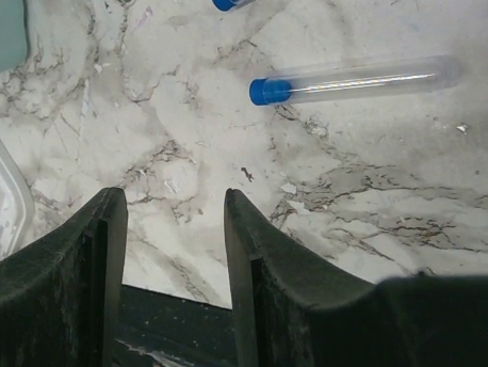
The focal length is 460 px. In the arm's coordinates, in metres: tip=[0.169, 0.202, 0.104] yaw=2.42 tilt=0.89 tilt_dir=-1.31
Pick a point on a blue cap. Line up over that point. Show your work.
Blue cap: pixel (271, 90)
Going straight down, the gripper lands at: (323, 122)
Gap right in the picture ≈ -0.022 m
Gap up in the picture ≈ 0.013 m
Picture right, in the arm's axes = (cos(yaw), sin(yaw)) = (cos(2.42), sin(2.42)) = (-0.751, 0.661)
Picture up, in the arm's axes = (-sin(yaw), cos(yaw)) = (-0.661, -0.751)
Move = gap right × picture right + gap up × picture up = -0.022 × (-0.751, 0.661) + 0.013 × (-0.661, -0.751) = (0.008, -0.024) m
Target = tip + move = (0.169, 0.202) + (0.008, -0.024) = (0.177, 0.178) m
Distance to move = √(0.008² + (-0.024)²) = 0.025 m
Already lined up (within 0.02 m)? 0.025 ≥ 0.02, so no
